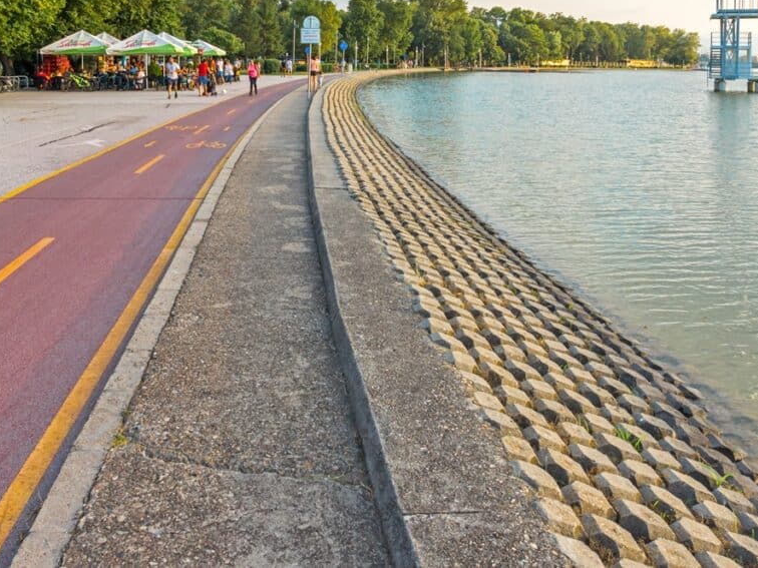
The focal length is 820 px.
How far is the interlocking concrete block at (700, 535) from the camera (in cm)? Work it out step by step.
Edge pixels: (682, 517), (718, 552)
Physical size ≈ 25.9 cm
Size in pixels = √((718 − 682)² + (552 − 517)²) = 50 px
Depth = focal length × physical size / size in pixels = 820 × 25.9 / 50 = 424.8 cm
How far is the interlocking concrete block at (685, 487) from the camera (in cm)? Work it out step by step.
Edge pixels: (662, 469), (704, 500)
Physical size ≈ 31.8 cm
Size in pixels = √((704 − 662)² + (500 − 469)²) = 52 px
Depth = focal length × physical size / size in pixels = 820 × 31.8 / 52 = 501.5 cm
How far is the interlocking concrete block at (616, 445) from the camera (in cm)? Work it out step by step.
Edge pixels: (602, 432), (637, 461)
Physical size ≈ 29.6 cm
Size in pixels = √((637 − 602)² + (461 − 432)²) = 45 px
Depth = focal length × physical size / size in pixels = 820 × 29.6 / 45 = 539.4 cm
